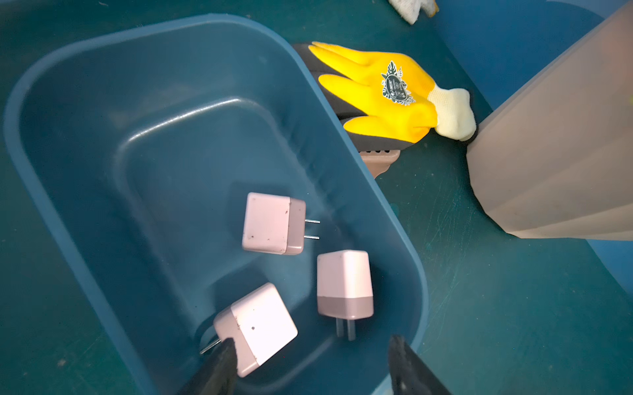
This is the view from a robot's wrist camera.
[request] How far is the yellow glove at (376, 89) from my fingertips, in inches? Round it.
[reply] Measured at the fingertips, my distance to the yellow glove at (376, 89) is 8 inches.
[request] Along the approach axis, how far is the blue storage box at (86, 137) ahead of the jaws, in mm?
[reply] In the pointing direction, the distance still to close between the jaws and the blue storage box at (86, 137) is 80 millimetres.
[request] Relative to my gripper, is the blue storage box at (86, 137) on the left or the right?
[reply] Relative to the gripper, the blue storage box at (86, 137) is on the left.
